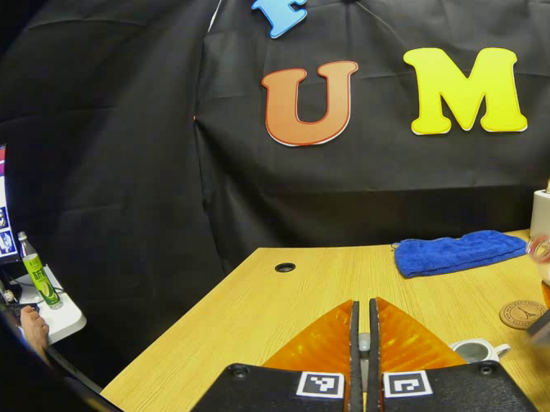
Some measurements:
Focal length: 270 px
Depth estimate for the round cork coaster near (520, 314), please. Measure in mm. About 233 mm
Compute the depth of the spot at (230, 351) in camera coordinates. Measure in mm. About 333 mm
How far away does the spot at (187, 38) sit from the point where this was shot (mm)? About 769 mm
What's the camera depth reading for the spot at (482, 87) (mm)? About 447 mm
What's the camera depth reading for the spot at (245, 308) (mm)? About 458 mm
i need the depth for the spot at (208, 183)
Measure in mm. About 858 mm
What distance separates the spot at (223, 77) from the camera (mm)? About 799 mm
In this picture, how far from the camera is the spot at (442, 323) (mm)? About 300 mm
